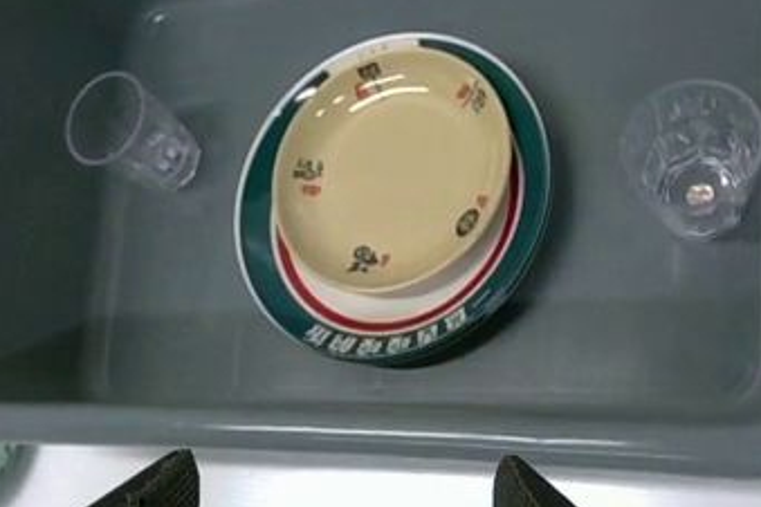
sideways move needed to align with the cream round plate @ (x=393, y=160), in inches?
Right by 0.5 inches.
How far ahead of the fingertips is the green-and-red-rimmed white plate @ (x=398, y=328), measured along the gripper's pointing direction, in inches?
10.1 inches.
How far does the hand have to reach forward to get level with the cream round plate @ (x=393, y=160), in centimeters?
35.2 centimeters.
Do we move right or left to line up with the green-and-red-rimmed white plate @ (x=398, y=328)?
Right.
